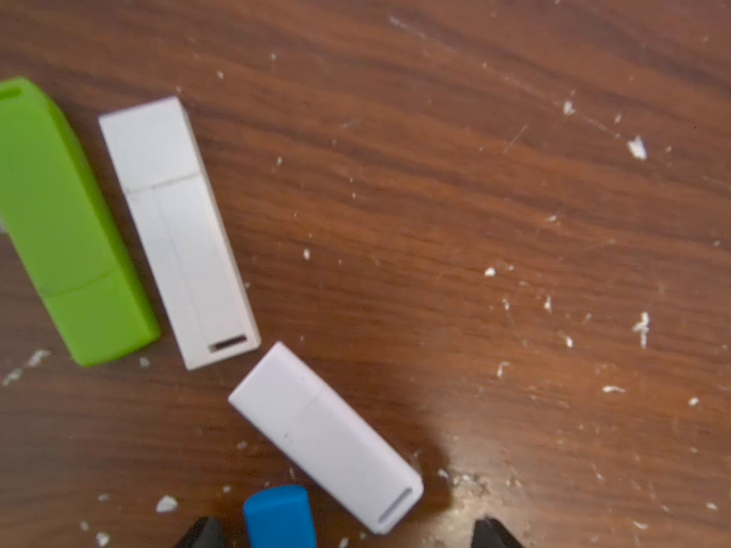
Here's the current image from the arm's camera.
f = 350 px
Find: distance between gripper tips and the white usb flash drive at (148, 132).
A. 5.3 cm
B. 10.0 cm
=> B
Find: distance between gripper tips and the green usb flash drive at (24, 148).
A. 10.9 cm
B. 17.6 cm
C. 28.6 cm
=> A
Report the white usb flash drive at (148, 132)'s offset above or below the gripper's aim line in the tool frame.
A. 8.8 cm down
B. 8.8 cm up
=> B
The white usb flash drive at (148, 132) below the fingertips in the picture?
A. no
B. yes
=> A
